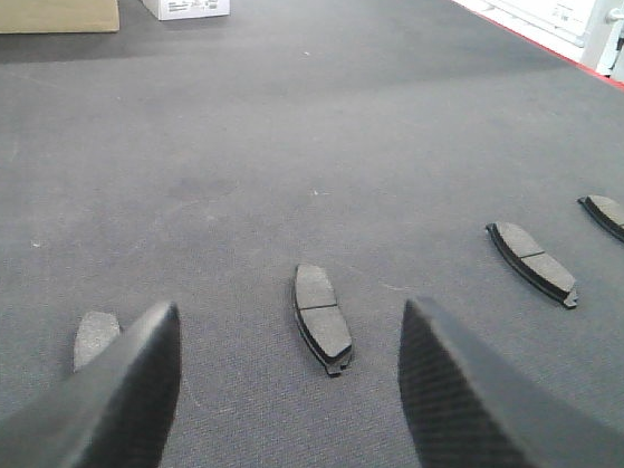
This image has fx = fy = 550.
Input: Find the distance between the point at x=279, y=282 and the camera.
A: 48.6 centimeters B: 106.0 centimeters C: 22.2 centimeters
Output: A
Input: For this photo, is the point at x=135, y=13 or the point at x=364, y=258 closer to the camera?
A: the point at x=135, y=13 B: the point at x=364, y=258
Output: B
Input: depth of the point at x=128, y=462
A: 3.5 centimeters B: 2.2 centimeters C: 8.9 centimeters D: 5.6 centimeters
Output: C
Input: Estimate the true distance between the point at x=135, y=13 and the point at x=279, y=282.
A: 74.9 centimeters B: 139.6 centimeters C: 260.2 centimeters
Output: A
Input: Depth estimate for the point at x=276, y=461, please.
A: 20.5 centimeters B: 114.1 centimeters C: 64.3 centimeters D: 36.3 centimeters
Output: D
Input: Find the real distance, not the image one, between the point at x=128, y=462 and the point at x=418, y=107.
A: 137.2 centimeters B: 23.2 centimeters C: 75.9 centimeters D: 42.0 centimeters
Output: C
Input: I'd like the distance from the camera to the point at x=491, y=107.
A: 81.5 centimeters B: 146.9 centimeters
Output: A
